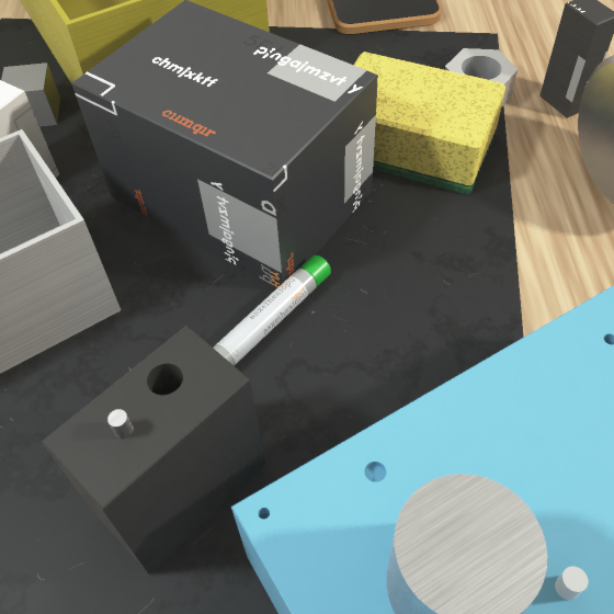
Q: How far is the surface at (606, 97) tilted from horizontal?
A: 90°
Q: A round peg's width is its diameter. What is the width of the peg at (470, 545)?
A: 0.04 m
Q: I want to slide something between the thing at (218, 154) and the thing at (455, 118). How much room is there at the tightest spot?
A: 0.01 m
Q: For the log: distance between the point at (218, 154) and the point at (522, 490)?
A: 0.19 m
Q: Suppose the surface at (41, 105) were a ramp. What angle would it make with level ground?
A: 90°
